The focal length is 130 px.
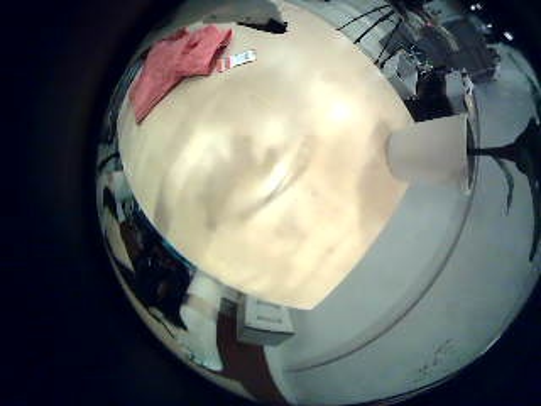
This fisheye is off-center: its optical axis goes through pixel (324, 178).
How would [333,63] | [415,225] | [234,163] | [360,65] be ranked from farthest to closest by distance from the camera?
[415,225] > [360,65] > [333,63] > [234,163]

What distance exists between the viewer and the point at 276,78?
0.705ft

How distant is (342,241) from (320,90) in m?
0.377

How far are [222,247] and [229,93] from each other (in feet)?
1.086

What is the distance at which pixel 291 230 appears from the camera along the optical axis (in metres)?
0.266

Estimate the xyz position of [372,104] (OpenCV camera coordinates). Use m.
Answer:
(0.131, -0.205, 0.304)

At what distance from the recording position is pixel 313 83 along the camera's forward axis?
24.4 cm

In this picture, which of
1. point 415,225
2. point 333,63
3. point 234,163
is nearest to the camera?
point 234,163

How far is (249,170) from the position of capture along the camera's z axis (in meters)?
0.223

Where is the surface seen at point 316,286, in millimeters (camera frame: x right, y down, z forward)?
(-24, 326, 309)

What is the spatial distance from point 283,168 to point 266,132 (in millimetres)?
78

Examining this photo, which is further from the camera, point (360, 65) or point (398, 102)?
point (398, 102)

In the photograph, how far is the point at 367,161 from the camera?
315mm

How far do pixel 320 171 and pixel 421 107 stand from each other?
1.049 meters

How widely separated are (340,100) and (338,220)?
29.2 centimetres

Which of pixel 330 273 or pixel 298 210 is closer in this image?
pixel 298 210

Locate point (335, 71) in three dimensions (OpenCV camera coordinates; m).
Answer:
(0.027, -0.267, 0.257)

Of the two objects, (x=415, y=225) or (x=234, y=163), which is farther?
(x=415, y=225)

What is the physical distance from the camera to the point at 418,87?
809 millimetres

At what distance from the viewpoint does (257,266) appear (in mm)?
245

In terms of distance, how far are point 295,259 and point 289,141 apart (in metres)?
0.277

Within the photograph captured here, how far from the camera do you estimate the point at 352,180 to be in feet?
1.000

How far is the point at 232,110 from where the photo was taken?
19.5 cm
